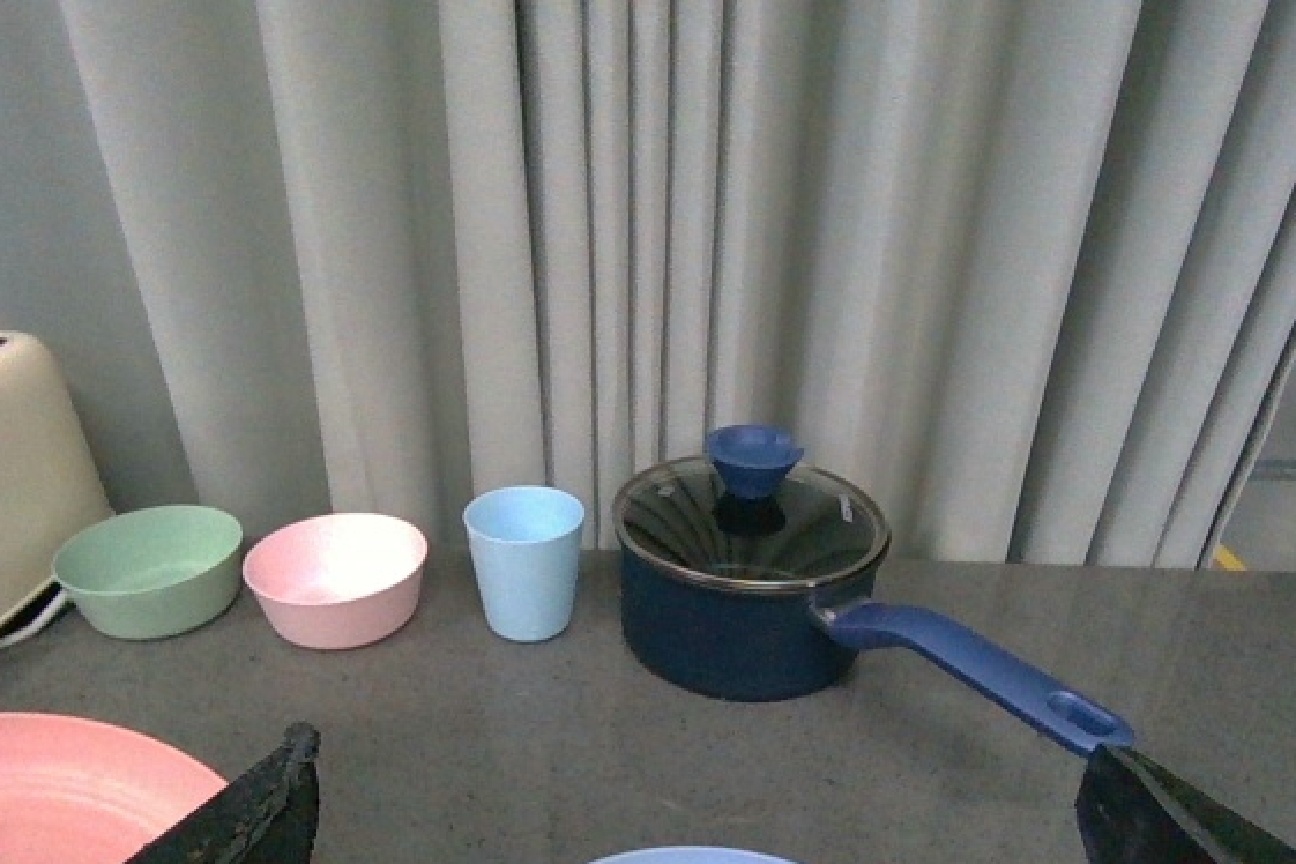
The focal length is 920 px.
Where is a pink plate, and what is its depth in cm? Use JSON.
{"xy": [5, 812], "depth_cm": 43.1}
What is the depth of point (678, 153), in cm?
55.9
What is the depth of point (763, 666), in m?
0.54
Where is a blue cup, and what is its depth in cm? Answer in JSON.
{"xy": [530, 553], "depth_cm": 57.0}
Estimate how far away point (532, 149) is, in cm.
56.8
